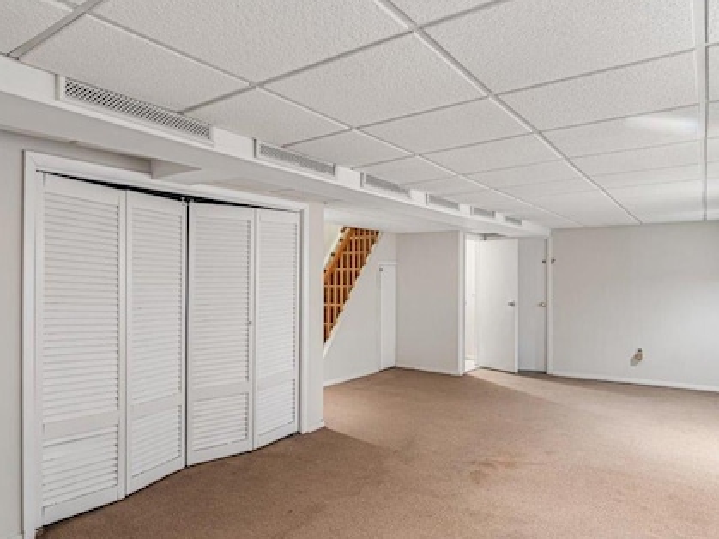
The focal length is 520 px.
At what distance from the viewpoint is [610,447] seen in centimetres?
451

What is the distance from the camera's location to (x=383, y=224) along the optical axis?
669cm

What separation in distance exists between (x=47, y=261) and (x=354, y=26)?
7.23 ft

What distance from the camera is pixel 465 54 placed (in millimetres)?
1788

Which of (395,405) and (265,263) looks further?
(395,405)

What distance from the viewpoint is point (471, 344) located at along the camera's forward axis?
8.86m

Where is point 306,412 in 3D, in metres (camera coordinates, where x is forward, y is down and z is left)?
(4.68, 1.31, 0.50)

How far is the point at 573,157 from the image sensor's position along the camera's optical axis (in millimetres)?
3248

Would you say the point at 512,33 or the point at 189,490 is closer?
the point at 512,33

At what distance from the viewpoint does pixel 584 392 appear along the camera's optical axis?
662 cm

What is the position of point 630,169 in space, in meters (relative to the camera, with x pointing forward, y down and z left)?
(3.59, -0.67, -1.79)

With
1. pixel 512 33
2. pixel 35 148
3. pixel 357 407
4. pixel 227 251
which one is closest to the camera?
pixel 512 33

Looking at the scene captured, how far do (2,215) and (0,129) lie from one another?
441mm

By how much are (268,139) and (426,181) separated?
156 cm

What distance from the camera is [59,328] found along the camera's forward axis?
2.83 meters

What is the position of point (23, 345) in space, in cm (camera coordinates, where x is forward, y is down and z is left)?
(262, 41, 180)

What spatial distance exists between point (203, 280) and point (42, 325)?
127 centimetres

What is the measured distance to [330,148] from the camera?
2992mm

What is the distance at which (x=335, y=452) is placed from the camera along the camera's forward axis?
13.8 ft

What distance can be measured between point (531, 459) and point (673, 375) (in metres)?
3.95

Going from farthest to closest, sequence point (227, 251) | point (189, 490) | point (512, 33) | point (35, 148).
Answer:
point (227, 251) → point (189, 490) → point (35, 148) → point (512, 33)

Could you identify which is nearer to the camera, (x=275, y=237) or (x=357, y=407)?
(x=275, y=237)

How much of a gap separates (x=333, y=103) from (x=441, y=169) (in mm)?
1474
